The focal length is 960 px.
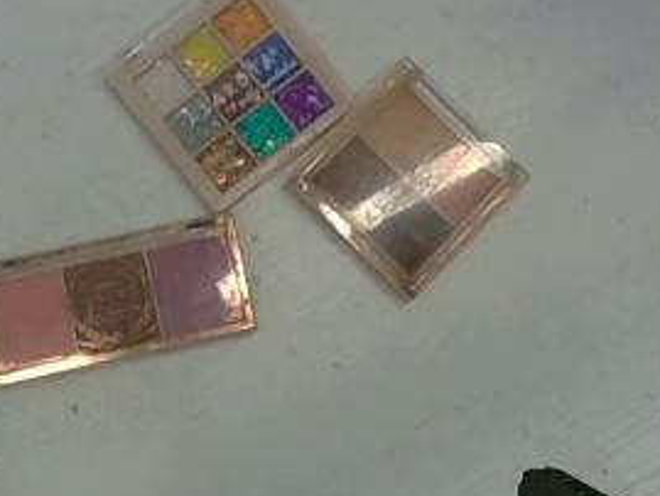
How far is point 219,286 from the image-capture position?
0.366m

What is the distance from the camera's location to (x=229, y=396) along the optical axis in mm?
364

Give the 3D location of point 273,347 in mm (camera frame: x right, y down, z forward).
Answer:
(-22, 39, 369)

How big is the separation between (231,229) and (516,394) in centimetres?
12.8

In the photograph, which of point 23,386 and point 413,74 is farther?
point 413,74

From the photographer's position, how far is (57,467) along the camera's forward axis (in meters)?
0.352

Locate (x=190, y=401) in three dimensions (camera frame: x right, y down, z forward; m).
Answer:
(-0.054, 0.059, 0.362)

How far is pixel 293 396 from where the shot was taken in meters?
0.367

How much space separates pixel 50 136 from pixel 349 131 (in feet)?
0.378

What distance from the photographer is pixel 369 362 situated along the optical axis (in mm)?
372

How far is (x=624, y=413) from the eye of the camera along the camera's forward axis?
1.247 ft

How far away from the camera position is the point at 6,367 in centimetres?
35.3

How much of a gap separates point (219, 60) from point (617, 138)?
0.160 metres

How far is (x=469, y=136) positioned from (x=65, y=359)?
7.04 inches

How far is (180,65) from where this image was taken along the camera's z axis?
378mm

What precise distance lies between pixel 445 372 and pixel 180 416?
104mm

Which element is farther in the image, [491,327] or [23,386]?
[491,327]

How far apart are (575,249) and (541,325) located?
33 millimetres

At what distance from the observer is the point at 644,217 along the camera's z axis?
15.48 inches

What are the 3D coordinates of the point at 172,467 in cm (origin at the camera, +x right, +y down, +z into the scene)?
(-6.0, 8.4, 35.7)
